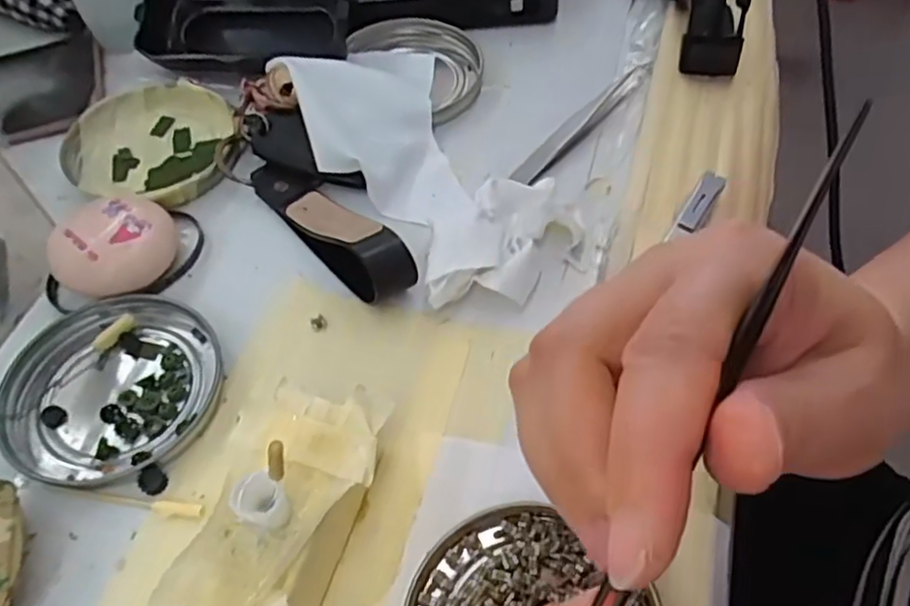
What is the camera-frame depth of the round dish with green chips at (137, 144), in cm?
32.9
